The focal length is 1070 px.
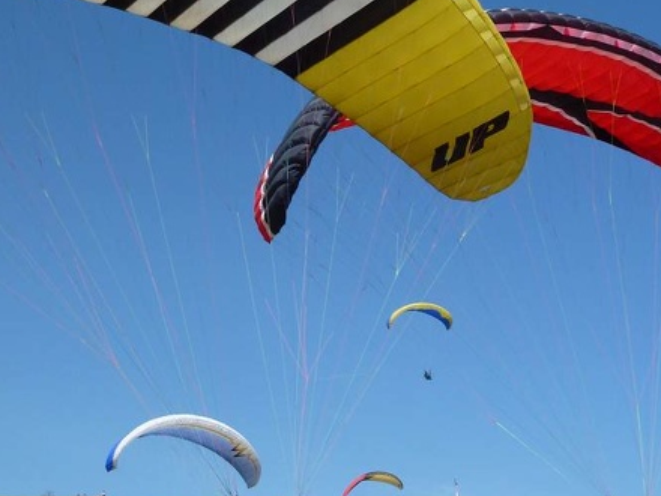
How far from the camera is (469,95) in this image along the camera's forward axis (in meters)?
12.5

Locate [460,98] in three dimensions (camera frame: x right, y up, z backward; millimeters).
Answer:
(1503, 1726, -12529)

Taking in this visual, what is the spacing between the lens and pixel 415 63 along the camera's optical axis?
40.3 feet

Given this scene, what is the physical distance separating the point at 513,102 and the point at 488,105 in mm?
277

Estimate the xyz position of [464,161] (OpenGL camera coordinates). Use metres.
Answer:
(1.67, 1.07, -13.37)

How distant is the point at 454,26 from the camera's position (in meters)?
11.9

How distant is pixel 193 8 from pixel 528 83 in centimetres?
641

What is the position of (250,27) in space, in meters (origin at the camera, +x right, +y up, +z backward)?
(-0.89, 2.41, -11.87)

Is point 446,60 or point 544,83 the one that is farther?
point 544,83

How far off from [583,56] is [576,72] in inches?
16.4

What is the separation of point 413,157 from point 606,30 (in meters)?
3.60

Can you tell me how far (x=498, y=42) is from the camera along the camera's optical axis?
1205 centimetres

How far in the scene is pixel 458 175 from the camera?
537 inches

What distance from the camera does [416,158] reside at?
529 inches

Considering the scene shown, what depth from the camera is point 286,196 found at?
576 inches

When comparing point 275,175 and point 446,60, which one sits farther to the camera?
point 275,175

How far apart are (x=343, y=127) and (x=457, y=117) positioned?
391 centimetres

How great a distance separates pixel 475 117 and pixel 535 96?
4.10m

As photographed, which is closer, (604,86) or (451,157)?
(451,157)

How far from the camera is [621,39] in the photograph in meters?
14.9

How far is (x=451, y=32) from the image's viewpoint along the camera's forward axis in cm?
1193
